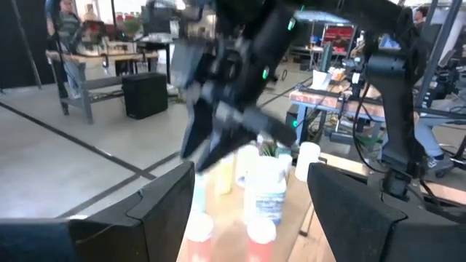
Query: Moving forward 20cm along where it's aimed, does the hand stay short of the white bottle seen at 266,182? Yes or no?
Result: No.
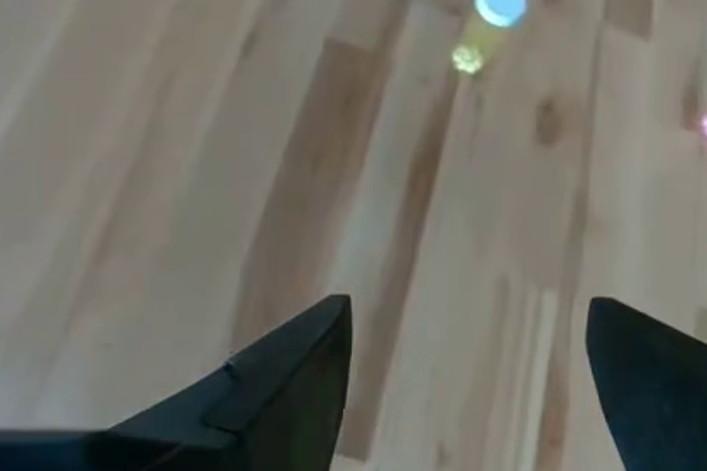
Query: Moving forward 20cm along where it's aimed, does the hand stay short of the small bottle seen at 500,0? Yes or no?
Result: Yes.
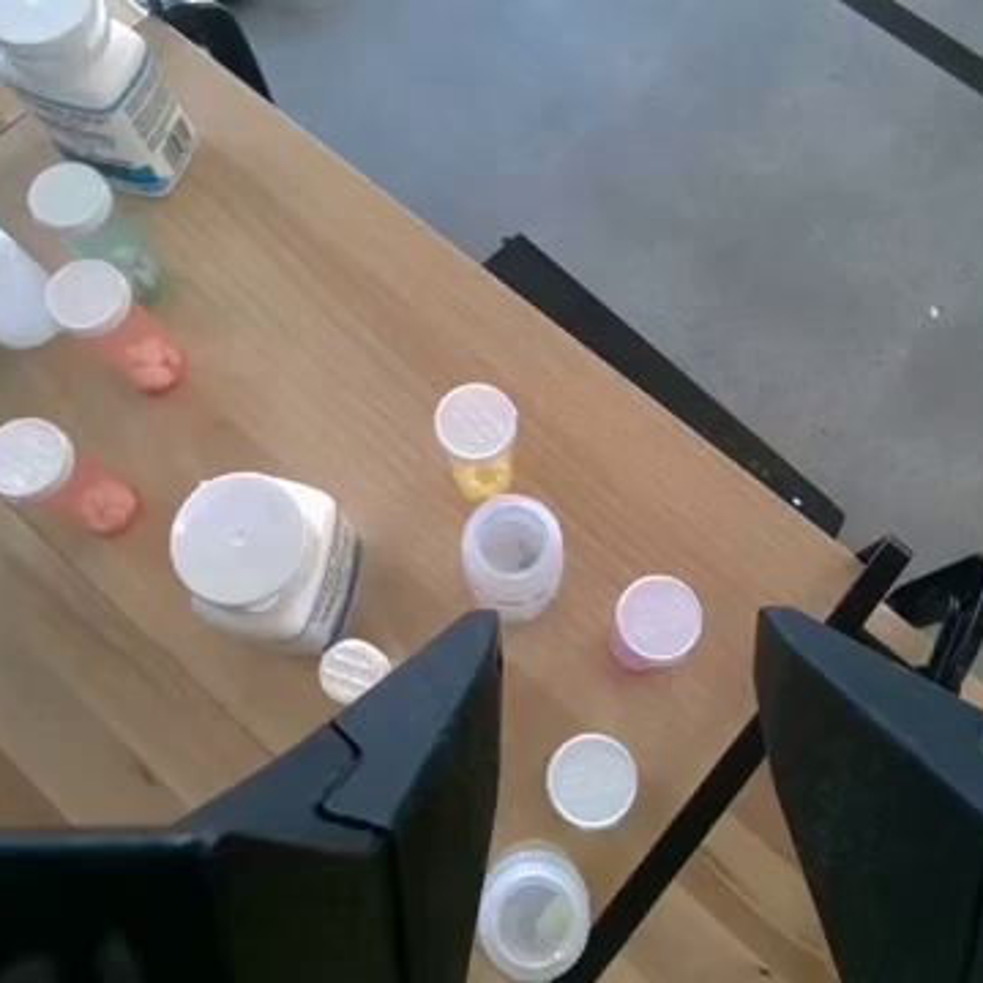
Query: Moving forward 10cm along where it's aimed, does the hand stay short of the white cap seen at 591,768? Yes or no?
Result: Yes.
